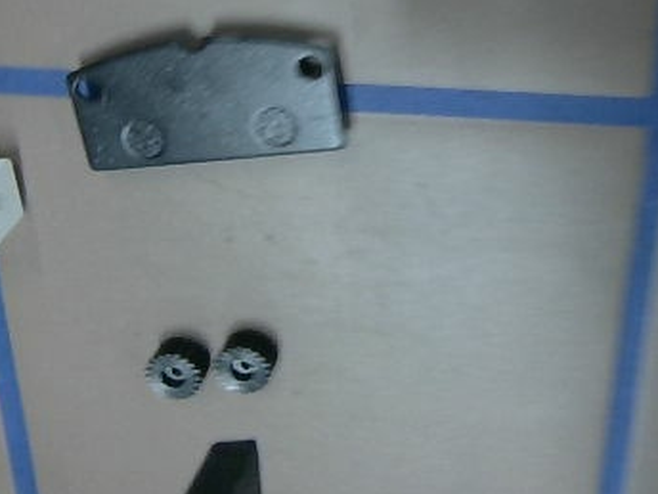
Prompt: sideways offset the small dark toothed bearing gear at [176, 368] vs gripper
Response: left by 11.9 centimetres

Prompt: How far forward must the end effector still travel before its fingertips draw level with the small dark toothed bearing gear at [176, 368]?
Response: 17.0 centimetres

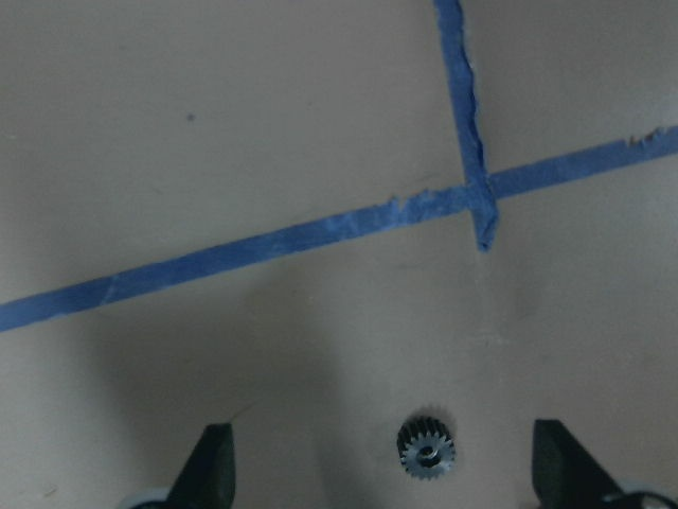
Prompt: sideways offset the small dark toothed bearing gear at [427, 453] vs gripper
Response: right by 2.1 centimetres

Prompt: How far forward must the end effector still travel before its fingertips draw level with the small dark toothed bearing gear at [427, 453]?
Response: 3.2 centimetres

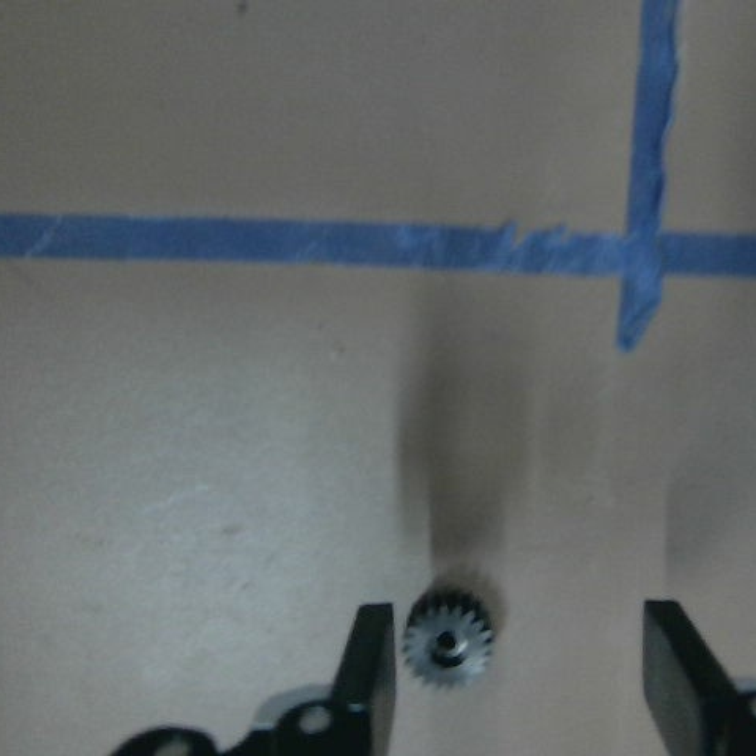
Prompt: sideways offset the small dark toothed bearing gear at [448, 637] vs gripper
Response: left by 1.5 centimetres

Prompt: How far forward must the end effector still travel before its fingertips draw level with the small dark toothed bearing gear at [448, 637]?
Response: 1.7 centimetres

